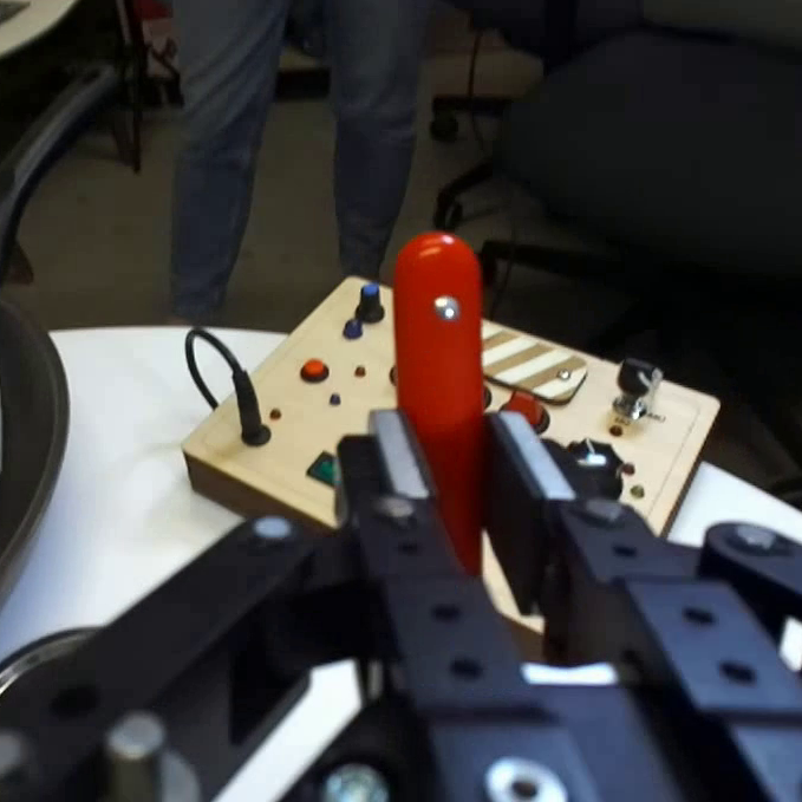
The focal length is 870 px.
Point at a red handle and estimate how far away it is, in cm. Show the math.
Position in the image: (439, 343)
Edge pixels: (399, 405), (483, 403)
Apparent size = √((483 − 399)² + (405 − 403)²) = 84 px
Actual size ≈ 1.6 cm
Distance = focal length × actual size / apparent size = 870 × 1.6 / 84 = 16.6 cm
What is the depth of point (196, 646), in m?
0.10
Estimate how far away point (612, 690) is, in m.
0.10
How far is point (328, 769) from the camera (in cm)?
8.7
